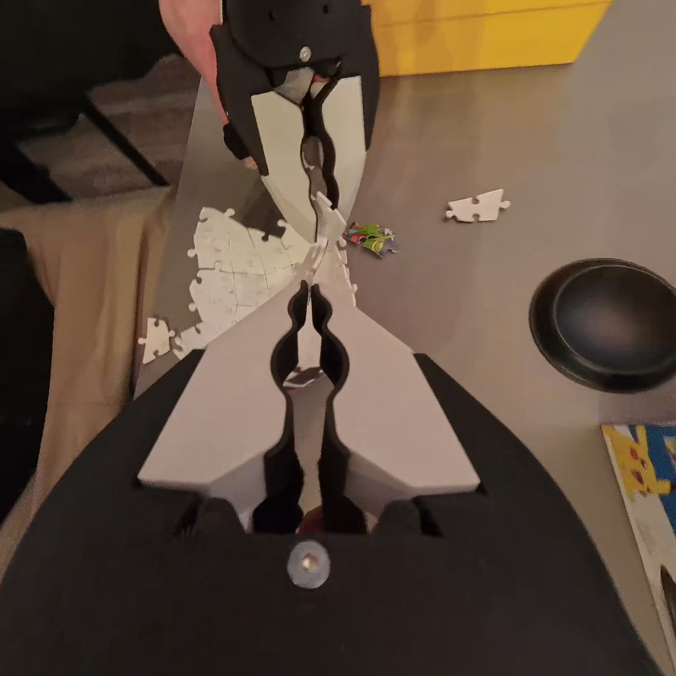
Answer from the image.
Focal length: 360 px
Q1. How much distance separates the camera from pixel (602,53)?
A1. about 30.0 centimetres

Q2. Where along the depth axis is the black stand at (611,322), counting from the camera?
A2. about 24.3 centimetres

Q3. Guess how far pixel (226,319) is from the lens.
A3. about 29.4 centimetres

Q4. what depth is pixel (320,311) at
A4. about 12.2 centimetres

Q5. Find the distance between pixel (564,236) and the camera.
A5. about 27.2 centimetres

